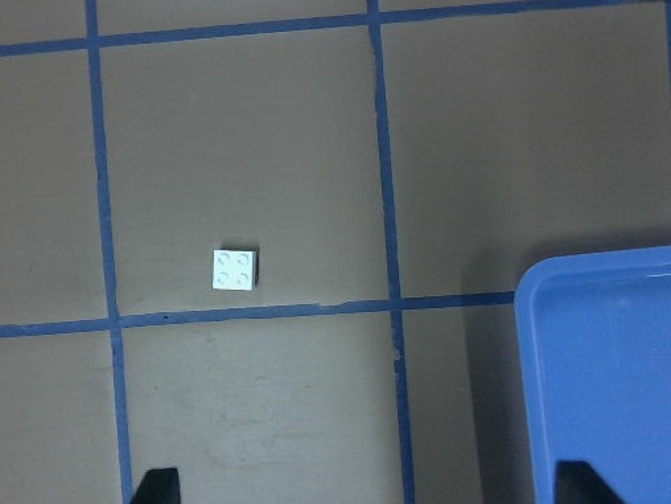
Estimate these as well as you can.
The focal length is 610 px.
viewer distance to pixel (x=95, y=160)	519 millimetres
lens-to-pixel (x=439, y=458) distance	515 millimetres
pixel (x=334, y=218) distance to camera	516 millimetres
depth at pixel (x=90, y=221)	519 millimetres
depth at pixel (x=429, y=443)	515 millimetres
